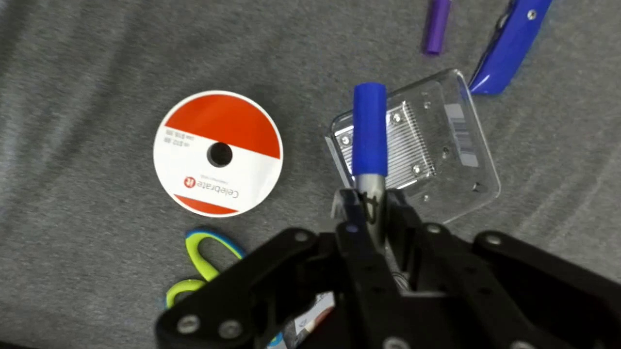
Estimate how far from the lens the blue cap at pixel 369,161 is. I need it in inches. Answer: Maybe 6.6 inches.
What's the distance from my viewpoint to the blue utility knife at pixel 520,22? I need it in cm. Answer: Roughly 30.5 centimetres.
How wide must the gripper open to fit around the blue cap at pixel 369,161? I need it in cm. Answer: I'd put it at 1.5 centimetres.
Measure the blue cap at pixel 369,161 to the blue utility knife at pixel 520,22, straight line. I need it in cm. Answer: That's roughly 24.0 centimetres.
